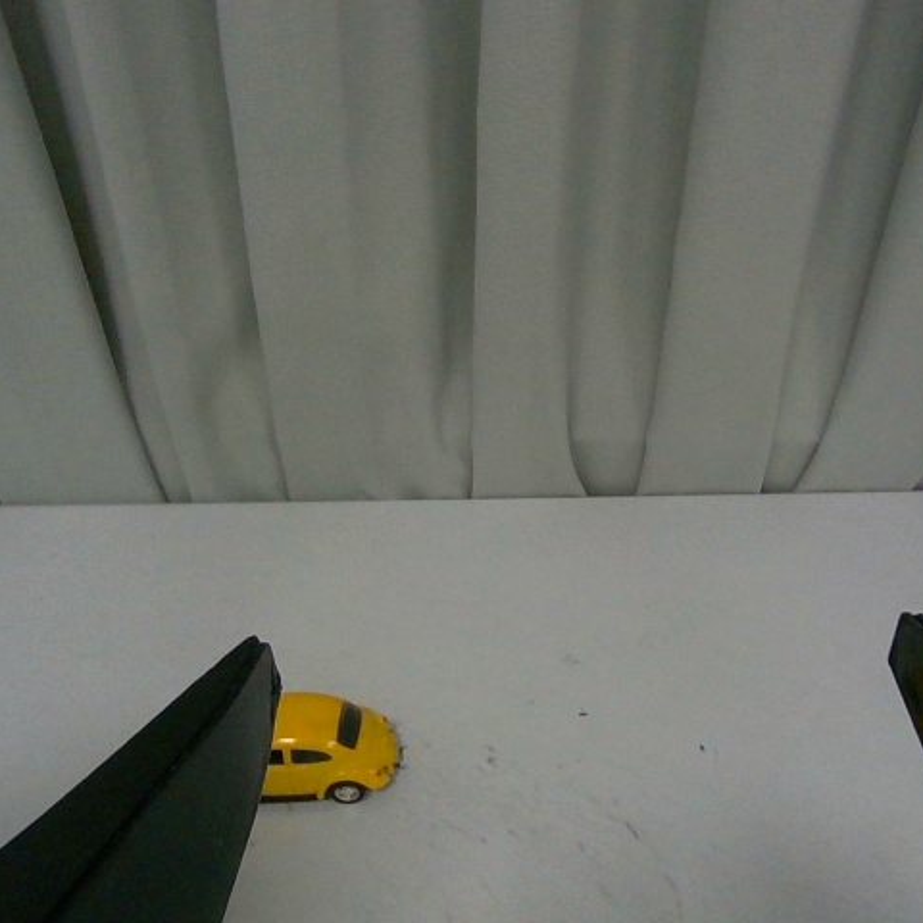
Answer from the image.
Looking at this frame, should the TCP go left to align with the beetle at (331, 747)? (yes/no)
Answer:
yes
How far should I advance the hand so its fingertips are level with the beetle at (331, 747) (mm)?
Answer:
Something like 165 mm.
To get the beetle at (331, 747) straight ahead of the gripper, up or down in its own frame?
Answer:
Go down.
